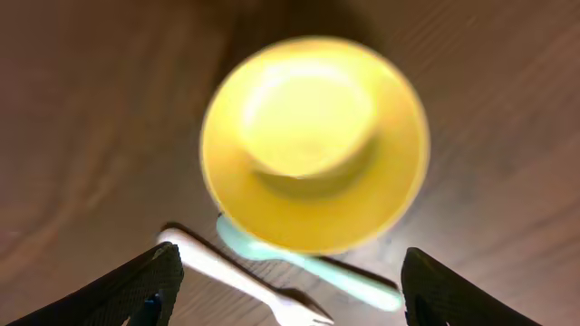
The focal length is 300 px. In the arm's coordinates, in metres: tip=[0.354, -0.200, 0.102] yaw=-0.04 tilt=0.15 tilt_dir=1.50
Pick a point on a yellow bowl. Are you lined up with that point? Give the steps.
Yellow bowl: pixel (313, 136)
Where the gripper would land: (287, 169)
Gap right in the image ≈ 0.016 m
Gap up in the image ≈ 0.023 m
Image right, in the arm's axes = (cos(yaw), sin(yaw)) = (cos(-0.04), sin(-0.04)) = (0.999, -0.040)
Image up, in the arm's axes = (-sin(yaw), cos(yaw)) = (0.040, 0.999)
Move = gap right · image right + gap up · image up = 0.016 · (0.999, -0.040) + 0.023 · (0.040, 0.999) = (0.017, 0.022) m
Target = tip + move = (0.354, -0.200) + (0.017, 0.022) = (0.371, -0.178) m
Length of the move = √(0.017² + 0.022²) = 0.028 m
Lined up (within 0.02 m)? 0.028 ≥ 0.02, so no
